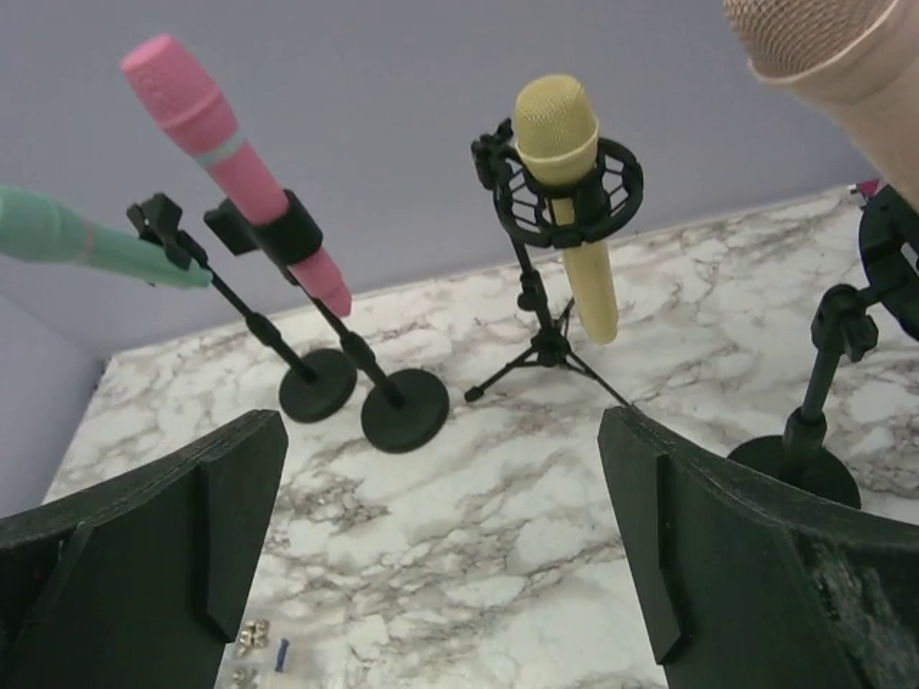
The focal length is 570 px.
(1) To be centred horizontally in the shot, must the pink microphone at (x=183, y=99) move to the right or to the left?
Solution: right
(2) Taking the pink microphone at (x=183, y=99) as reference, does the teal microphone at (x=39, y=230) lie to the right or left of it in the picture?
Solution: left
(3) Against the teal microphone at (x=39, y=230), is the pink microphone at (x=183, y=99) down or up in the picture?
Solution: up
